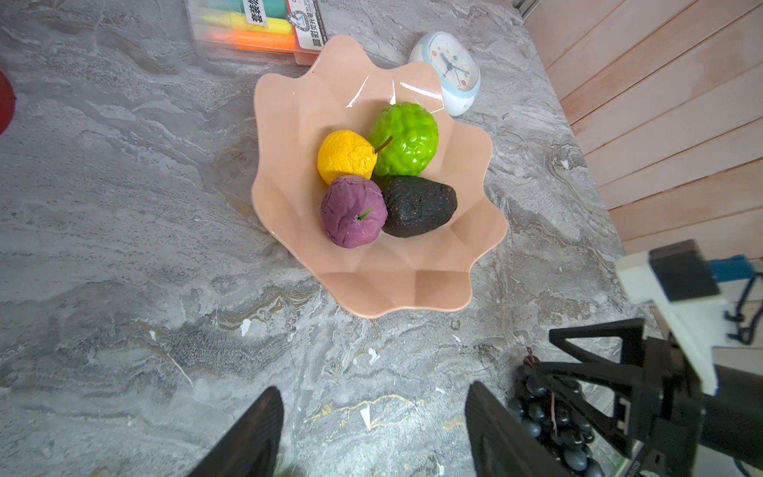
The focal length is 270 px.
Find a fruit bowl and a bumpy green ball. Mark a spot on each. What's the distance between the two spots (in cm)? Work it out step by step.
Fruit bowl: pixel (393, 274), depth ≈ 25.6 cm
Bumpy green ball: pixel (403, 121), depth ≈ 24.1 cm
Gap in the image plane ≈ 13.0 cm
Depth gap = 25.6 − 24.1 = 1.5 cm
Distance = √(gap in the image plane² + depth gap²) = √(13.0² + 1.5²) = 13.1 cm
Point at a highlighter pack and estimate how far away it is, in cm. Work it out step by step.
Pixel: (258, 30)
Opposite edges: (192, 32), (324, 32)
Apparent size = 324 − 192 = 132 px
Actual size ≈ 13.1 cm
Distance from the camera = focal length × actual size ÷ apparent size = 270 × 13.1 ÷ 132 = 26.8 cm
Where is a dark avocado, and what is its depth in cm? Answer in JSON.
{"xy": [419, 201], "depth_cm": 25.0}
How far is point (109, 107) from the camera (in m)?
0.22
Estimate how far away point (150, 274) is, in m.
0.21
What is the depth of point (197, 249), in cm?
22.3
